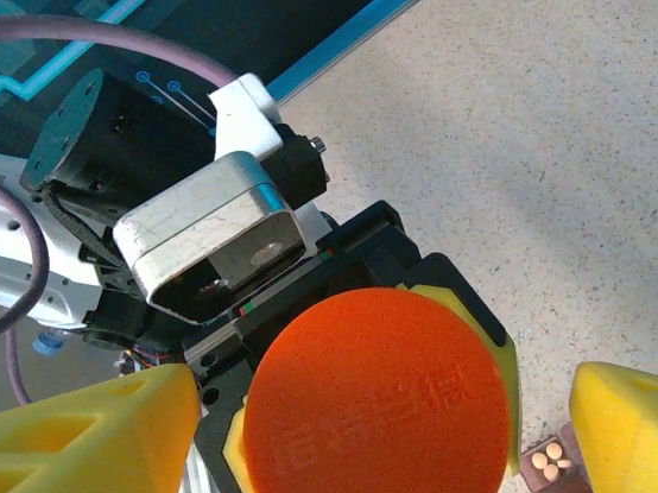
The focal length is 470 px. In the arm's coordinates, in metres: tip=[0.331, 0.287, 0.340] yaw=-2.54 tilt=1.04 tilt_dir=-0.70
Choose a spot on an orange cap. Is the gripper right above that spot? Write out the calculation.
Orange cap: at (378, 396)
Spot straight below the gripper: (382, 386)
Gap right in the picture ~ 0.004 m
Gap up in the picture ~ -0.004 m
Picture right, in the arm's axes = (cos(yaw), sin(yaw)) = (cos(-2.54), sin(-2.54)) = (-0.824, -0.566)
Picture up, in the arm's axes = (-sin(yaw), cos(yaw)) = (0.566, -0.824)
Move = gap right * picture right + gap up * picture up = 0.004 * (-0.824, -0.566) + (-0.004) * (0.566, -0.824) = (-0.006, 0.001) m
Target = tip + move = (0.331, 0.287) + (-0.006, 0.001) = (0.325, 0.288) m
Distance to move = sqrt((-0.006)**2 + 0.001**2) = 0.006 m
Lined up (within 0.02 m)? 0.006 < 0.02, so yes
